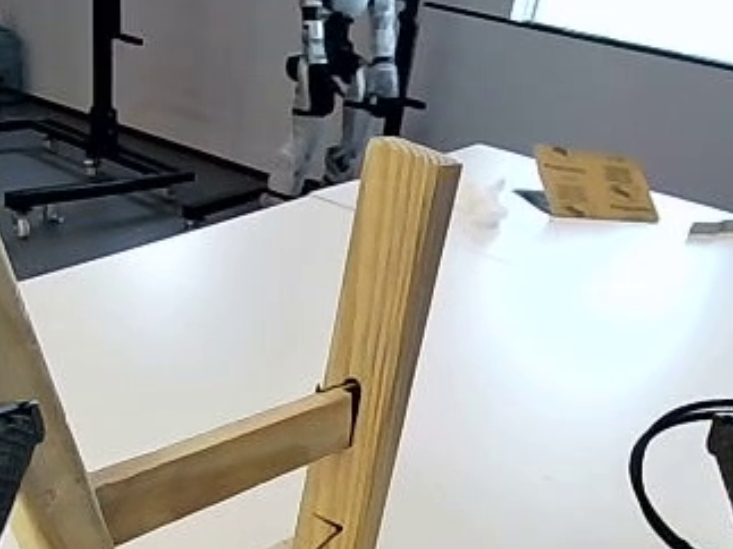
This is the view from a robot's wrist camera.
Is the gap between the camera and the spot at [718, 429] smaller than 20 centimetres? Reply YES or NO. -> YES
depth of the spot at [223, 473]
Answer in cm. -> 20 centimetres
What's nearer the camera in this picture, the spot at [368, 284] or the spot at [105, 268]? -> The spot at [368, 284]
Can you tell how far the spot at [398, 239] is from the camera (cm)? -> 19 centimetres
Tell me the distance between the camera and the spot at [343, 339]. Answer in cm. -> 21 centimetres
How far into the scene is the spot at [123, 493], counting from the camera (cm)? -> 18 centimetres
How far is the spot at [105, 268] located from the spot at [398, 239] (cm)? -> 52 centimetres
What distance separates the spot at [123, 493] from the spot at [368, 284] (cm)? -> 9 centimetres
